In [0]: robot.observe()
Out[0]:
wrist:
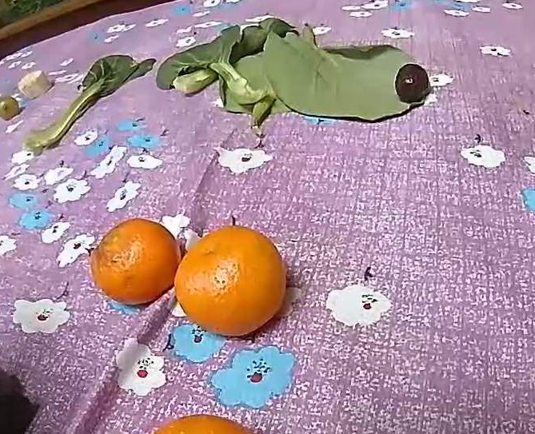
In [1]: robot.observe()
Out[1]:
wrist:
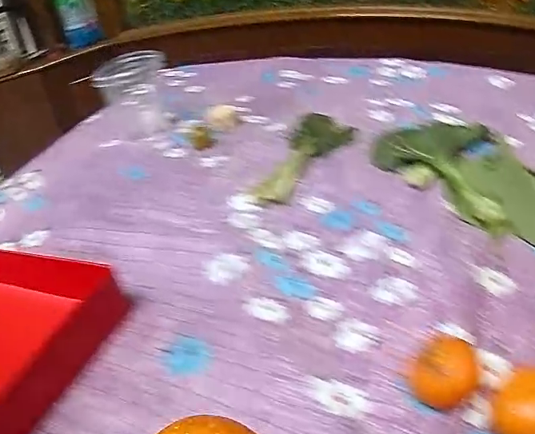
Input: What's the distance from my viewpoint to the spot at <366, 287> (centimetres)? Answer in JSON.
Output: {"answer_cm": 27.3}
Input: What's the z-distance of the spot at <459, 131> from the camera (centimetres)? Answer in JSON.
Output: {"answer_cm": 38.8}
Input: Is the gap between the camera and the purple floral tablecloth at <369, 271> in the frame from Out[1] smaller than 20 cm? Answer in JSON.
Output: {"answer": false}
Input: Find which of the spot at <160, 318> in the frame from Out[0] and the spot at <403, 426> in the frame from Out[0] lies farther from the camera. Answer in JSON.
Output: {"answer": "spot at <160, 318> in the frame from Out[0]"}
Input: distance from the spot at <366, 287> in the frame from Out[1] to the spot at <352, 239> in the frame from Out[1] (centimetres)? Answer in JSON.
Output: {"answer_cm": 4.7}
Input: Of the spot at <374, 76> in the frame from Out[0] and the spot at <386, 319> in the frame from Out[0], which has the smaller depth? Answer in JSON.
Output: {"answer": "spot at <386, 319> in the frame from Out[0]"}
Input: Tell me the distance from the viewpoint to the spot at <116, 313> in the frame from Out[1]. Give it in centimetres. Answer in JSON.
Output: {"answer_cm": 27.0}
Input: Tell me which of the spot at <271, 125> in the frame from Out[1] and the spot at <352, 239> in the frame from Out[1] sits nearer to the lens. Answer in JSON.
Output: {"answer": "spot at <352, 239> in the frame from Out[1]"}
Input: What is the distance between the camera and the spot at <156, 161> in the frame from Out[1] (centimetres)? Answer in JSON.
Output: {"answer_cm": 46.6}
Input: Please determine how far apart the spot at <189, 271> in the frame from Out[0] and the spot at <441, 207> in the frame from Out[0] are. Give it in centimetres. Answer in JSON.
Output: {"answer_cm": 10.6}
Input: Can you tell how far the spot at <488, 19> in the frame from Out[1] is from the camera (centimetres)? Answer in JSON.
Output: {"answer_cm": 108.4}
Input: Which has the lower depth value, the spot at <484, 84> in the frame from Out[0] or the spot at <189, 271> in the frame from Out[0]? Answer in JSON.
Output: {"answer": "spot at <189, 271> in the frame from Out[0]"}
